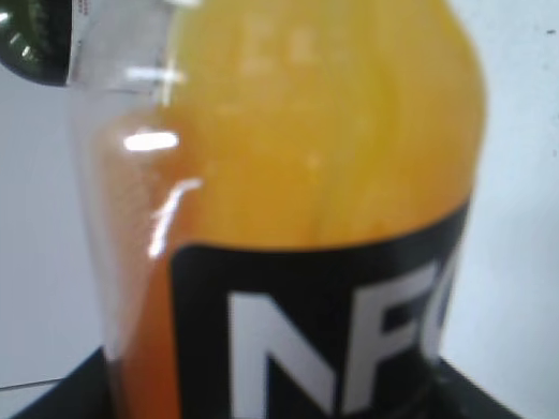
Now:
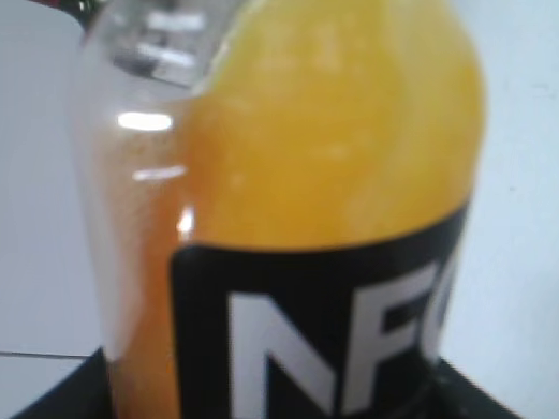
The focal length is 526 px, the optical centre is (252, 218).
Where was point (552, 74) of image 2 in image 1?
[462, 7]
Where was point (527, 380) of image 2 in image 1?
[489, 312]
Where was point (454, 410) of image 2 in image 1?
on the gripper
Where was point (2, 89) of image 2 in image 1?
out of view
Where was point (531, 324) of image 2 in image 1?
[483, 256]
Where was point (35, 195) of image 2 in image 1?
[2, 228]
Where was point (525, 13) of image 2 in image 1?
out of view
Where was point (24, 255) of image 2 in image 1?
[3, 289]
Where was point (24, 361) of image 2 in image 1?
[25, 393]
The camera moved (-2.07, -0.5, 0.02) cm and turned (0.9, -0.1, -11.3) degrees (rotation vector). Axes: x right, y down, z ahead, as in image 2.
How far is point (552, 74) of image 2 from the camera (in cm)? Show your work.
Same point in image 1: (462, 7)
Lens distortion: small
Without the rotation = (462, 7) rotated by (-0.9, 0.1, 11.3) degrees = (498, 61)
Disparity in x = 498 − 552 = -54 px
Pixels from centre = 498 − 252 = 246 px
Depth = (focal length × move right − pixels from centre × move ahead) / disparity = (526 × (-2.07) − 246 × 0.02) / (-54) = (-1088.82 − 4.92) / (-54) = -1093.74 / (-54) = 20.3 cm
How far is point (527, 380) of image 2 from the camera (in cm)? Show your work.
Same point in image 1: (489, 312)
Lens distortion: small
Without the rotation = (489, 312) rotated by (-0.9, 0.1, 11.3) degrees = (467, 366)
Disparity in x = 467 − 527 = -60 px
Pixels from centre = 467 − 252 = 215 px
Depth = (focal length × move right − pixels from centre × move ahead) / disparity = (526 × (-2.07) − 215 × 0.02) / (-60) = (-1088.82 − 4.3) / (-60) = -1093.12 / (-60) = 18.2 cm
